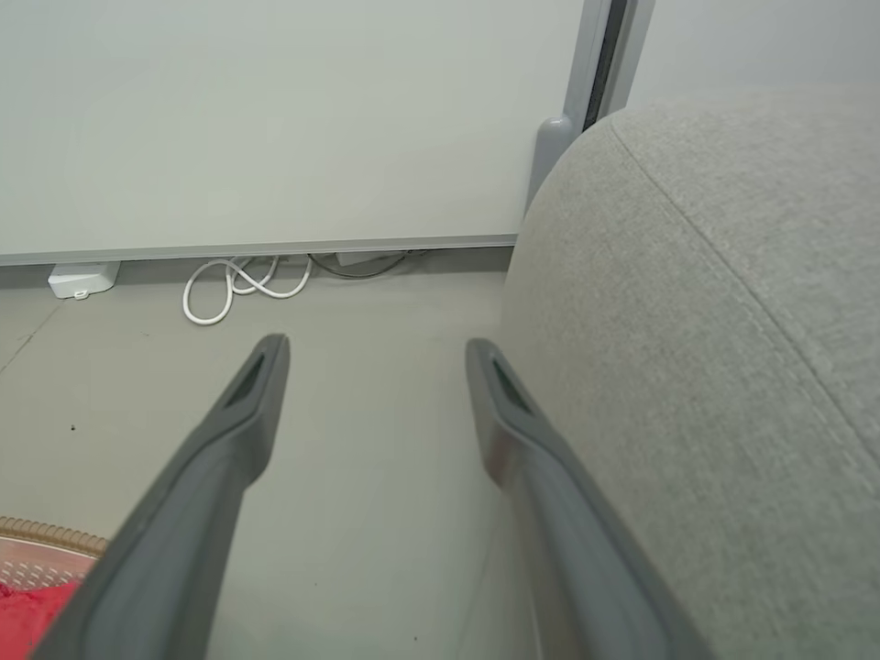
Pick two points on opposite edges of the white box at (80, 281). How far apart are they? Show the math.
True size ≈ 10.1 cm
Edge pixels: (48, 283), (115, 279)
Size in the image = sqrt((115 - 48)^2 + (283 - 279)^2) = 67 px
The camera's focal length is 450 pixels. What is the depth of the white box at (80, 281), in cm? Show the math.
Distance = focal length * true size / size in the image = 450 * 10.1 / 67 = 67.8 cm
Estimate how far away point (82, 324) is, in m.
0.674
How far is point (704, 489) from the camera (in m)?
0.130
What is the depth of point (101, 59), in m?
0.498
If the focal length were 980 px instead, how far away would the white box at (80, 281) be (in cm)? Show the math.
Distance = focal length * true size / size in the image = 980 * 10.1 / 67 = 147.7 cm
